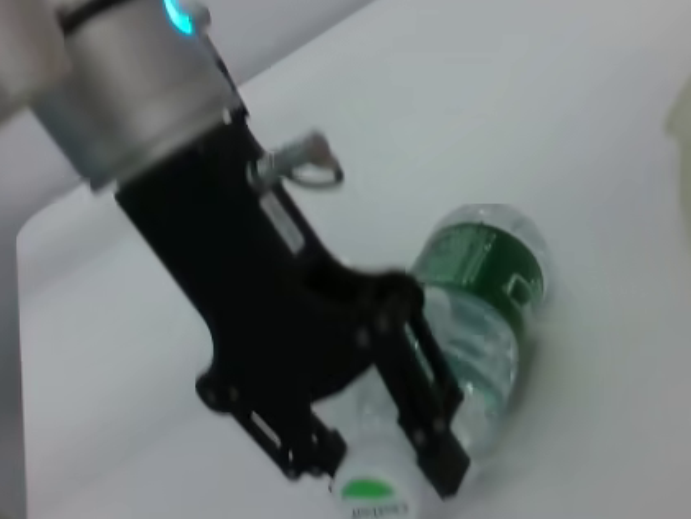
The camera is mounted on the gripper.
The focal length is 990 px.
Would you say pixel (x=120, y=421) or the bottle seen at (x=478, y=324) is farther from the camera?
Pixel (x=120, y=421).
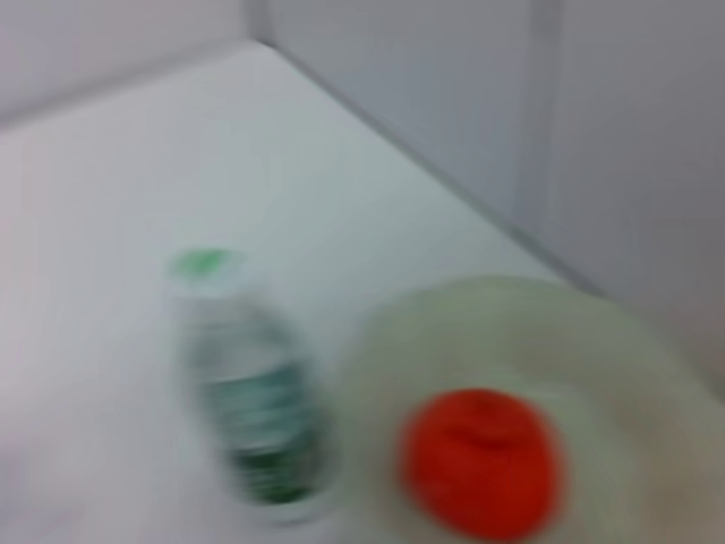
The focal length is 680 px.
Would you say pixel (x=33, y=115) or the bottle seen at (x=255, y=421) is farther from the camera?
Pixel (x=33, y=115).
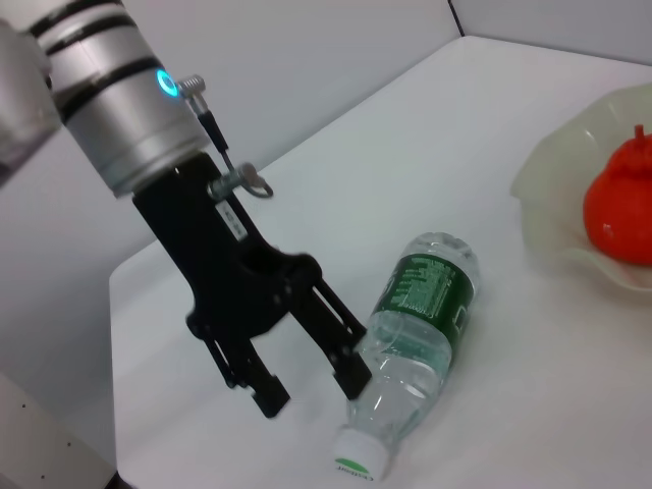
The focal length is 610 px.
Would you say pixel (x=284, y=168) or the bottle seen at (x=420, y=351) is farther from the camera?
Pixel (x=284, y=168).
